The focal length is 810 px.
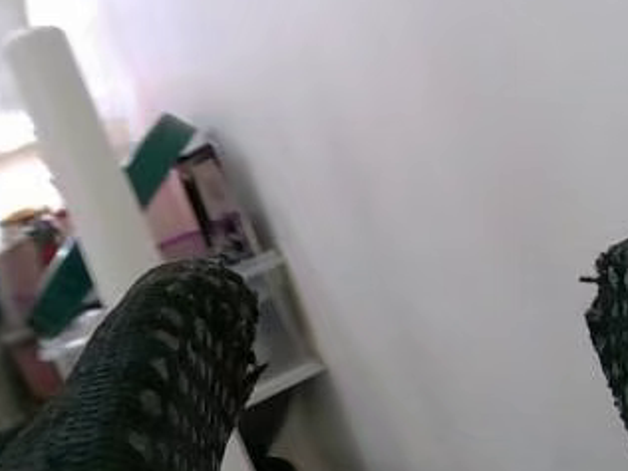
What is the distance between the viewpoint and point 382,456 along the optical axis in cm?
72.2

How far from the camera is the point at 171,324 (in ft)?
0.263

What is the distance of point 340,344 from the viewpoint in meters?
0.745

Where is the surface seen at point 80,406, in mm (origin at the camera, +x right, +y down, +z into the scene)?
(-20, 14, 68)

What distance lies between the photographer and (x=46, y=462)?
0.206 feet

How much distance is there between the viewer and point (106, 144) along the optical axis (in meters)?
0.307

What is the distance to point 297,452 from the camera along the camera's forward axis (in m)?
0.862

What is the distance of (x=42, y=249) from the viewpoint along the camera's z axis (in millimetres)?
1193

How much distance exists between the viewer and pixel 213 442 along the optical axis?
0.269 ft

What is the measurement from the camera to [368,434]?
73.7 cm

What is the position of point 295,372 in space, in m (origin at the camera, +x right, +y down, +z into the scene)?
(-0.018, 0.138, 0.807)
